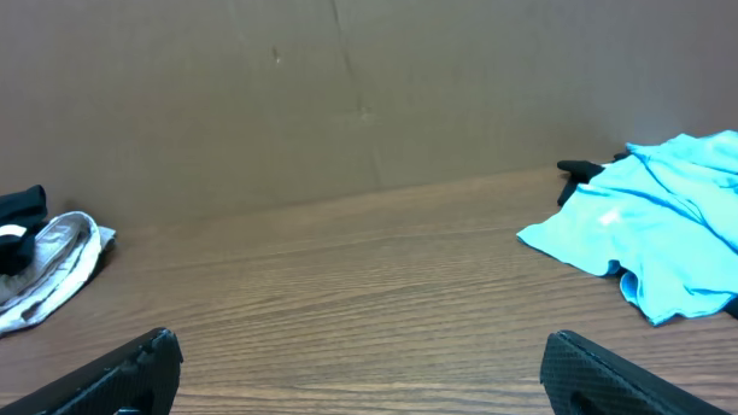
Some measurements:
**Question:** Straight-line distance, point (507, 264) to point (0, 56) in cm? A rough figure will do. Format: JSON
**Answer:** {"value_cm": 81}

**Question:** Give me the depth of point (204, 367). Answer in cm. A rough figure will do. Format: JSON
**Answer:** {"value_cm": 37}

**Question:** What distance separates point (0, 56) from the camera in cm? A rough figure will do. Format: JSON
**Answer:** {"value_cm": 60}

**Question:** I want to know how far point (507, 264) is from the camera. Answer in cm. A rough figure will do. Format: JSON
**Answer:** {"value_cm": 40}

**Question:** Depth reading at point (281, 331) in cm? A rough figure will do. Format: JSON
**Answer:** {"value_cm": 39}

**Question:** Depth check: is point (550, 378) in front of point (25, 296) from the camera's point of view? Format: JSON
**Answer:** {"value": true}

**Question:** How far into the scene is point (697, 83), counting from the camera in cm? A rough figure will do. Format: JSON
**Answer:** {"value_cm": 51}

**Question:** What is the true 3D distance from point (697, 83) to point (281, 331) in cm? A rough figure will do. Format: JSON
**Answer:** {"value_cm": 60}

